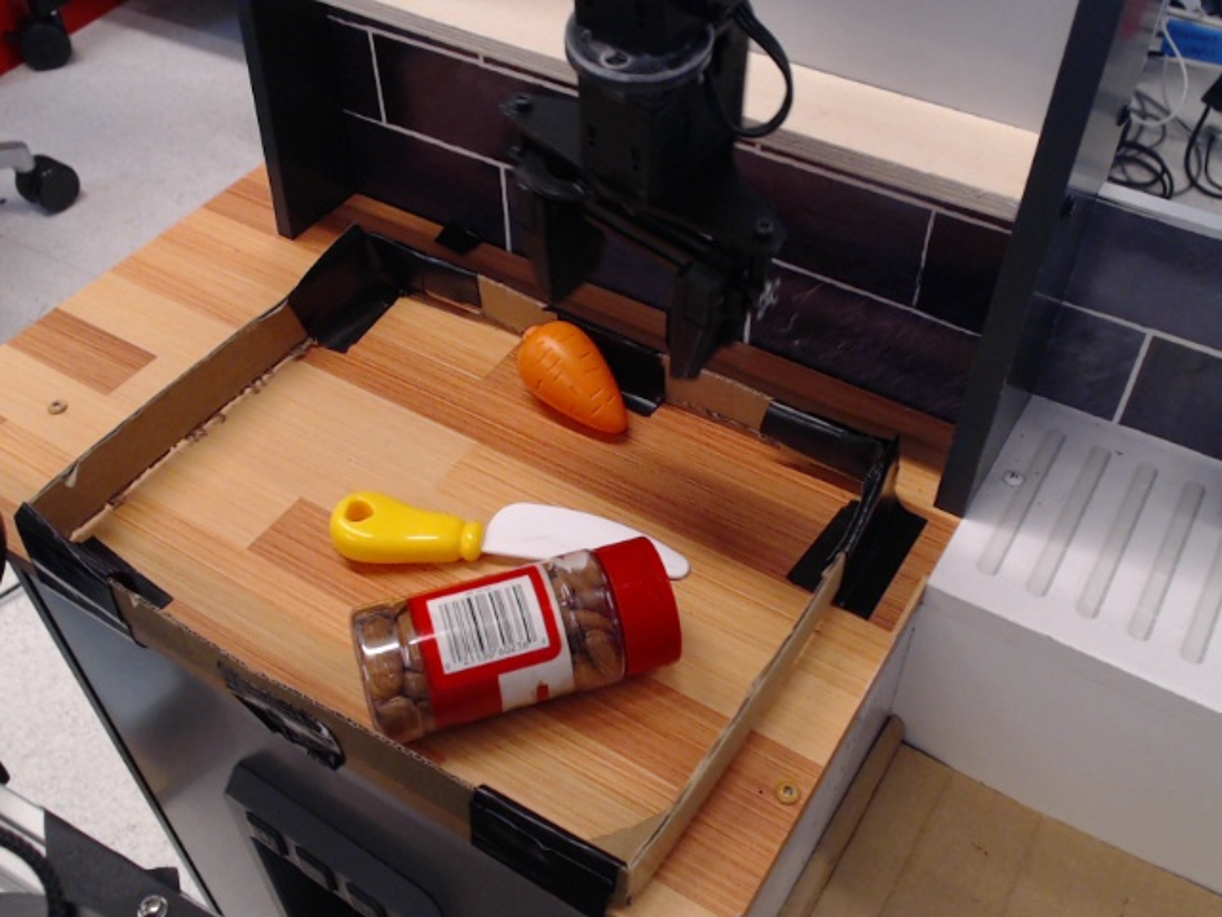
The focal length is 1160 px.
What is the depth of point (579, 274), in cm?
40.6
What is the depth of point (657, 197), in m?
0.335
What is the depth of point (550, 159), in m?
0.366
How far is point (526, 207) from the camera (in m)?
0.373
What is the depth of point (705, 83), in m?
0.322
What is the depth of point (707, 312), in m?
0.345
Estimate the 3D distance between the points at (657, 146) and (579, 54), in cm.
3.3
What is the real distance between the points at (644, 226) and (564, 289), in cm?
5.4
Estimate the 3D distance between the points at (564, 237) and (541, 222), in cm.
1.4
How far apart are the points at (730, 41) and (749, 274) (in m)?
0.064
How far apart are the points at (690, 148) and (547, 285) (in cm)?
8.3
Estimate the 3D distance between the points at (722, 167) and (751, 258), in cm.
3.3
